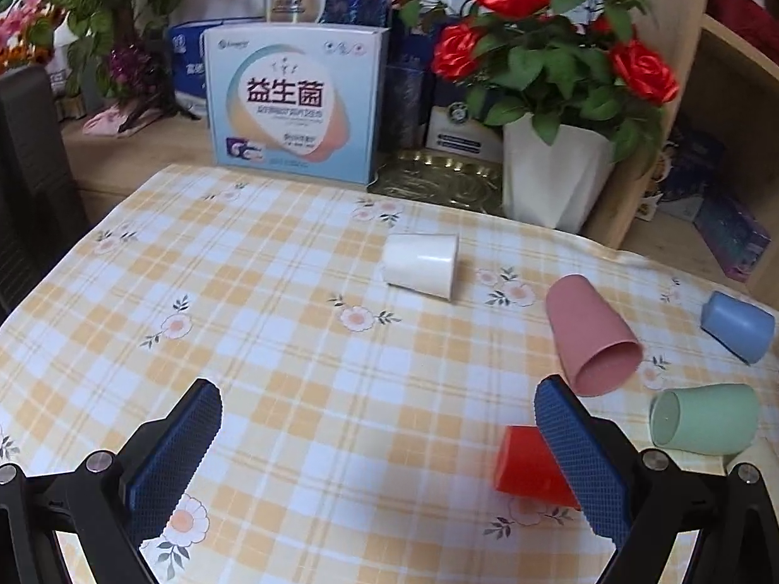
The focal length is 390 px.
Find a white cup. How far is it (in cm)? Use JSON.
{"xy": [418, 262], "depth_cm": 34.8}
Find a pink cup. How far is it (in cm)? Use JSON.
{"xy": [597, 368], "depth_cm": 31.4}
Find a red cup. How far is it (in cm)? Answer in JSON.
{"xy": [527, 471], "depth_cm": 20.6}
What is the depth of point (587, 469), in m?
0.075
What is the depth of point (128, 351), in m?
0.289
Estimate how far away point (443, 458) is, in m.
0.255
